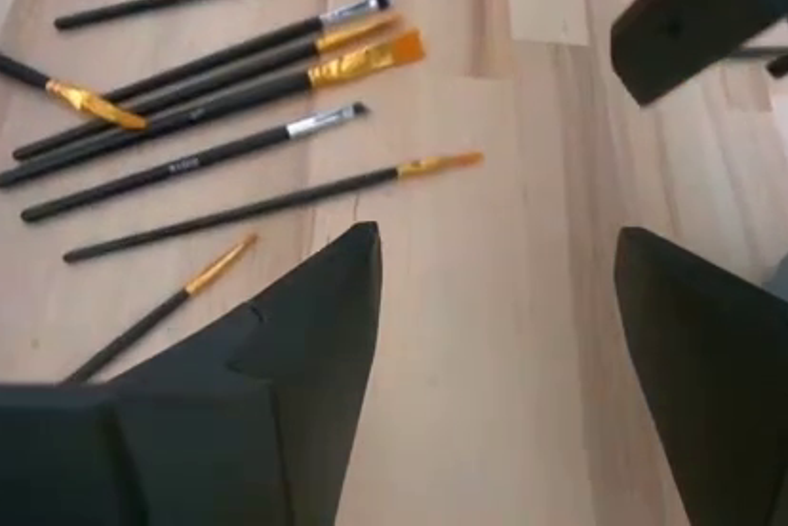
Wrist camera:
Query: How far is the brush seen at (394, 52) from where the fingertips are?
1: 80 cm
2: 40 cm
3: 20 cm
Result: 3
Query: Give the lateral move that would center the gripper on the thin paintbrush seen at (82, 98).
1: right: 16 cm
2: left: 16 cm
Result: 2
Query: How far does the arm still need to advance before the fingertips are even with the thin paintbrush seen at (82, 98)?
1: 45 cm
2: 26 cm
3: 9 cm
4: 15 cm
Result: 4
